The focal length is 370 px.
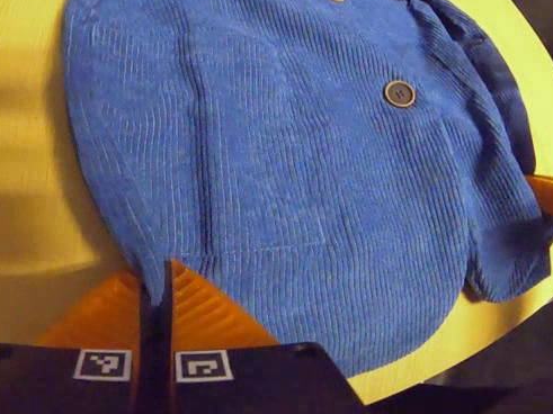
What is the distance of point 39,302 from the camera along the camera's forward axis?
125 mm

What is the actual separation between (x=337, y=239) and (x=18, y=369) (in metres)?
0.142

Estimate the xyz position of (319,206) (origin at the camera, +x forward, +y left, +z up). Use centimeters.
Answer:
(17.4, -2.1, 0.0)

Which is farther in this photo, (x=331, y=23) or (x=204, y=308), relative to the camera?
(x=331, y=23)

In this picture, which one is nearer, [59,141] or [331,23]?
[59,141]

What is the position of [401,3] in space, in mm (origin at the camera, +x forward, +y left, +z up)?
(260, -128, 186)

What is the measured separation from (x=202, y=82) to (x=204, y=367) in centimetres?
14.4

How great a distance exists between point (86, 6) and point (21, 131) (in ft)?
0.306

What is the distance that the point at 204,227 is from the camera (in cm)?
14.9

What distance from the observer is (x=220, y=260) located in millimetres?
148

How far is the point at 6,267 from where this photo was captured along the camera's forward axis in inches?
4.80

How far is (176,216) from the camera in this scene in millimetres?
146

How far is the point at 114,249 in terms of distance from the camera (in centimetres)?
14.2

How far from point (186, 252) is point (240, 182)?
42 millimetres

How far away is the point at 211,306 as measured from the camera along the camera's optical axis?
113 mm

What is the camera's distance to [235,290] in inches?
5.81

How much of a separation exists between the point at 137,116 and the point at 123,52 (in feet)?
0.148

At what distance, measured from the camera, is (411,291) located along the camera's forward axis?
0.178m

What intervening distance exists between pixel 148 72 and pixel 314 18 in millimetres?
117

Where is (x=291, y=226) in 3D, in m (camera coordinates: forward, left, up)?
(0.166, -0.007, -0.010)

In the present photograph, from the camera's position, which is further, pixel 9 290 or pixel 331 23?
pixel 331 23
